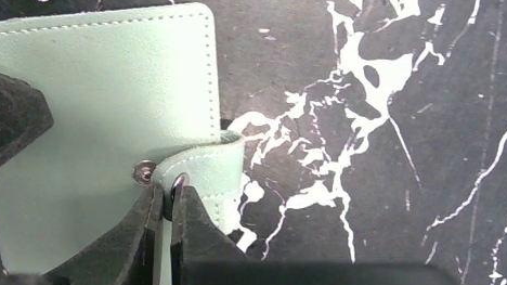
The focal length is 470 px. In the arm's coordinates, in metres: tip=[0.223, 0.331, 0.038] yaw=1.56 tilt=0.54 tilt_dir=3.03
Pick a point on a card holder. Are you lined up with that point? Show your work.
Card holder: at (119, 65)
Where the gripper would land: (166, 169)
Error right in the image ≈ -0.013 m
Error up in the image ≈ 0.040 m
Image right, in the arm's axes = (cos(yaw), sin(yaw)) = (cos(1.56), sin(1.56)) = (0.011, 1.000)
Image up, in the arm's axes = (-sin(yaw), cos(yaw)) = (-1.000, 0.011)
Move = error right × image right + error up × image up = -0.013 × (0.011, 1.000) + 0.040 × (-1.000, 0.011) = (-0.040, -0.013) m
Goal = tip + move = (0.223, 0.331) + (-0.040, -0.013) = (0.183, 0.318) m
Length of the move = √((-0.040)² + (-0.013)²) = 0.042 m
Lined up (within 0.02 m)? 0.042 ≥ 0.02, so no
